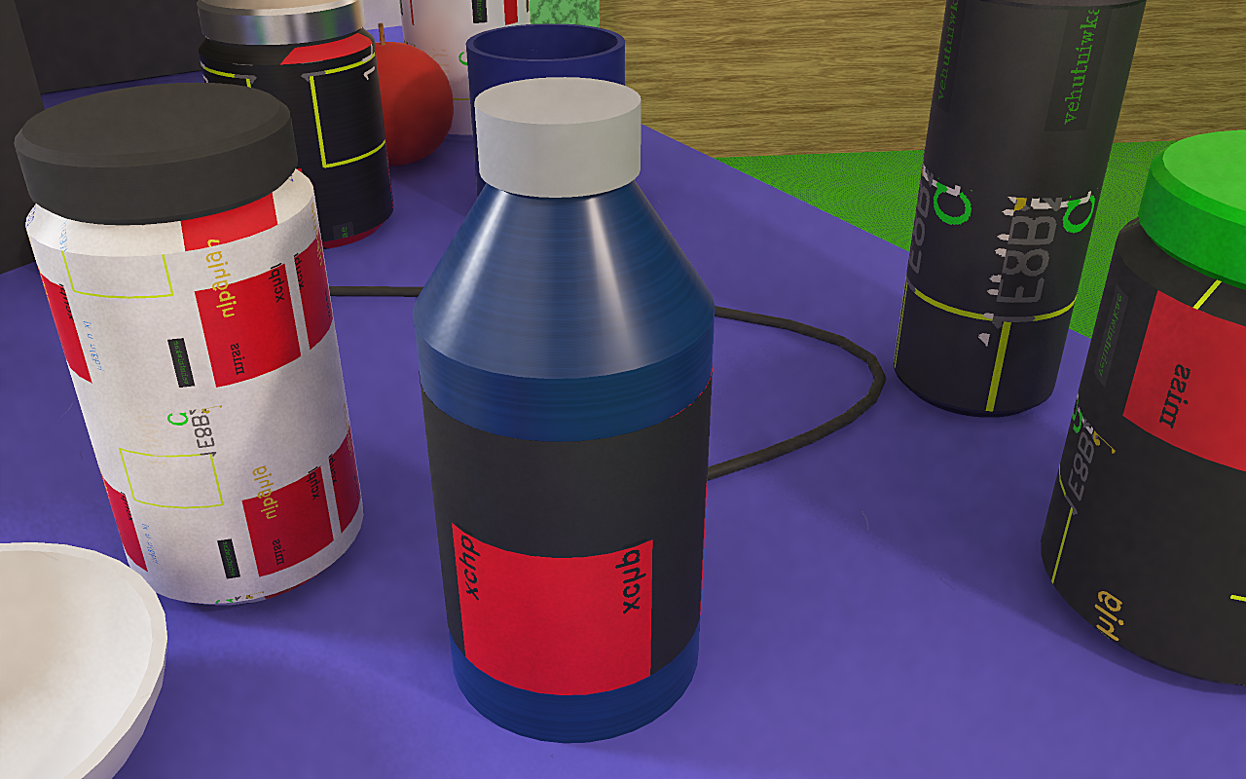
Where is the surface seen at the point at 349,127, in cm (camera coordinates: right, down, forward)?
(-11.3, -10.9, 44.8)

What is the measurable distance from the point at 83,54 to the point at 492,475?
60.8cm

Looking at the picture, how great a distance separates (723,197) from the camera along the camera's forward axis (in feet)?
1.720

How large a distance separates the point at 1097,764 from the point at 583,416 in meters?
0.139

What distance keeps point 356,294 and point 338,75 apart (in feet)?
0.294

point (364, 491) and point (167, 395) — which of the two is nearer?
point (167, 395)

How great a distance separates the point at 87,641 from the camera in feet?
0.821

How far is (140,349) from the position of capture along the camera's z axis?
0.231m

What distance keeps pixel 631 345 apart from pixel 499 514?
0.044m

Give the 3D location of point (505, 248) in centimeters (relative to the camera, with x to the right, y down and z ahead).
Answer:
(-2.1, -2.5, 19.3)

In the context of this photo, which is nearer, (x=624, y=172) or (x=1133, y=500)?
(x=624, y=172)

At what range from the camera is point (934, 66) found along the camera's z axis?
307.8 cm

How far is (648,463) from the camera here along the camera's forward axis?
206 mm

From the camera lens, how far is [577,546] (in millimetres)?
210

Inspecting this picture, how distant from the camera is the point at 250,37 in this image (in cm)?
42.0

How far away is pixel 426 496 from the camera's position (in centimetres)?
31.6

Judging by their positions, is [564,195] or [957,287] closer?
[564,195]
